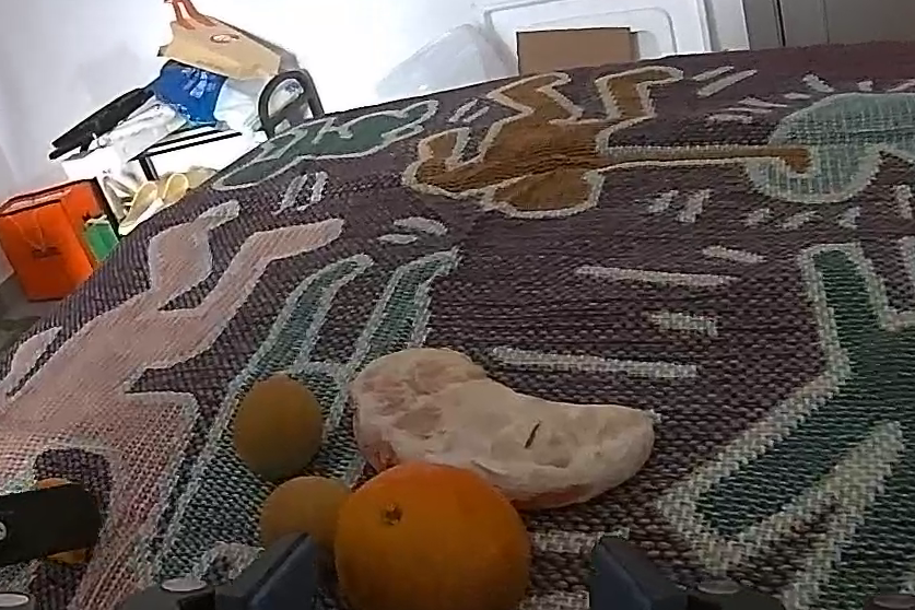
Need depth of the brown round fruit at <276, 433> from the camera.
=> 22.6 centimeters
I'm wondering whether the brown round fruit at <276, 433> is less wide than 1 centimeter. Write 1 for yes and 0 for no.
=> 0
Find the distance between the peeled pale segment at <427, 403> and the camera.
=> 21.7 centimeters
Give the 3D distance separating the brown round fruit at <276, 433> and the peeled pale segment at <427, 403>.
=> 4.5 centimeters
